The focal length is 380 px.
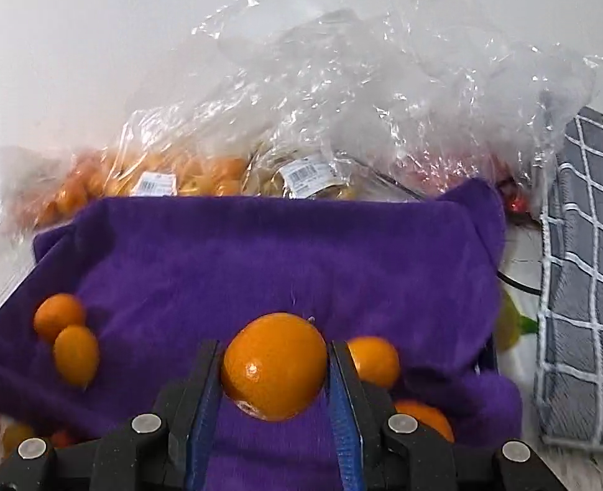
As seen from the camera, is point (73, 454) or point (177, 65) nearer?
point (73, 454)

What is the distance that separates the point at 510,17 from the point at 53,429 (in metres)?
0.56

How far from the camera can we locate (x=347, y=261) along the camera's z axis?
0.28 m

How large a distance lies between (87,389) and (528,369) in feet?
0.91

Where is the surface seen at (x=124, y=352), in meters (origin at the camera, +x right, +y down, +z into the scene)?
(-0.118, 0.072, 0.230)

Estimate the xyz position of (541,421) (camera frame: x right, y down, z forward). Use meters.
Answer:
(0.128, 0.091, 0.157)

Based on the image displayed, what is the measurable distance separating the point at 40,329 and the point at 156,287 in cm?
9.7

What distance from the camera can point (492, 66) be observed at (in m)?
0.23

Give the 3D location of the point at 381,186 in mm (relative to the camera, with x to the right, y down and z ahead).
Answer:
(67, -49, 314)

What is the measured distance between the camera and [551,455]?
14.9cm

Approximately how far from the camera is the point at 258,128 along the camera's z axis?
37.4 centimetres

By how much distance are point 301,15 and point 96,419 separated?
409 mm

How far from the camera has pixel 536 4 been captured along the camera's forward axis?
12.59 inches

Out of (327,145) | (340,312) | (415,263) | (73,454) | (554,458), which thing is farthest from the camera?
(327,145)

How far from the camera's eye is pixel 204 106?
1.246 ft

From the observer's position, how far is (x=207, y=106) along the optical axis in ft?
1.24

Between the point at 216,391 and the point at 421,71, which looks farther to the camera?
the point at 421,71

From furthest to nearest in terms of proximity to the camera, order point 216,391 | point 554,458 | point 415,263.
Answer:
point 415,263 → point 554,458 → point 216,391

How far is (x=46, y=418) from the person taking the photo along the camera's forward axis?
0.17 meters

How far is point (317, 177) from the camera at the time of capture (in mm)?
334

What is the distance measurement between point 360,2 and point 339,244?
26.9 cm

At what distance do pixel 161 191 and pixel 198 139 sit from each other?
0.07 metres

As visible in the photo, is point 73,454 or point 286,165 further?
point 286,165
